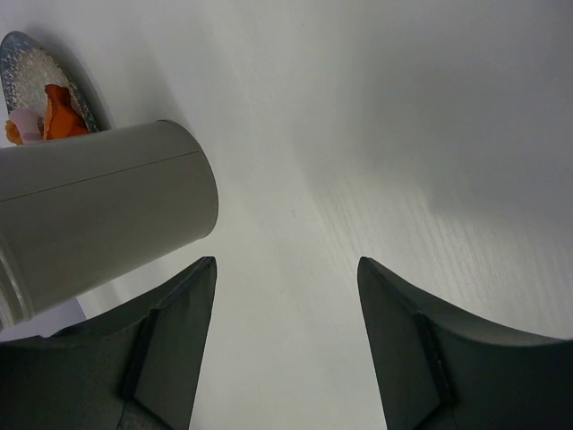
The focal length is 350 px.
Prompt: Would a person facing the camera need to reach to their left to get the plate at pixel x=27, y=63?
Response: no

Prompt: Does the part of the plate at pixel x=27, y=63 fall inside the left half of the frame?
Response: yes

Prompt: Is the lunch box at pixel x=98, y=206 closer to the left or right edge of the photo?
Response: left

